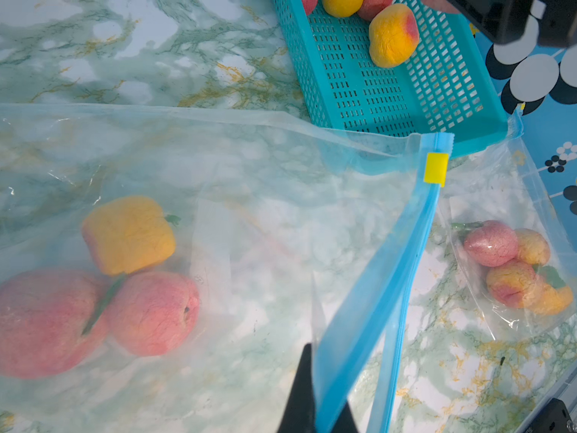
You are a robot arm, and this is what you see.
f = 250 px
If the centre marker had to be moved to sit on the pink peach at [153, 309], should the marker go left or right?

left

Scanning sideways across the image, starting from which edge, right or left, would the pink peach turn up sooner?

left

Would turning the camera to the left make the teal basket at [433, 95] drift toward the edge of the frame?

yes

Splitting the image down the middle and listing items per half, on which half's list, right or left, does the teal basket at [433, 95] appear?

right

